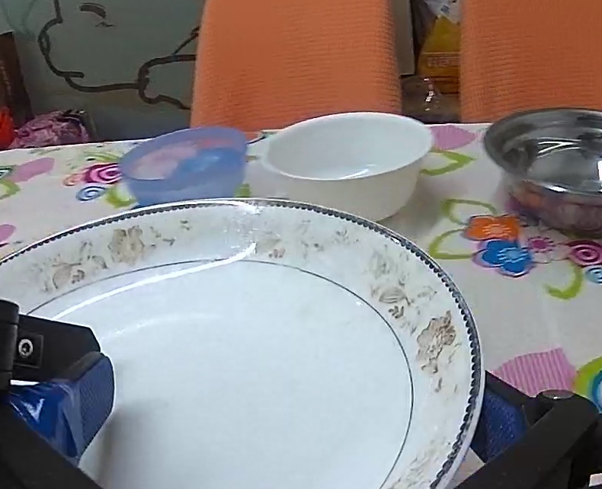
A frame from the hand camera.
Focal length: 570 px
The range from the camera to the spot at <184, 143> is 0.444 m.
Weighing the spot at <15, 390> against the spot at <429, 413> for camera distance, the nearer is the spot at <15, 390>.
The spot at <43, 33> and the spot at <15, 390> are 1.780 m apart.
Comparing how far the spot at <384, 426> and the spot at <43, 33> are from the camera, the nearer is the spot at <384, 426>.
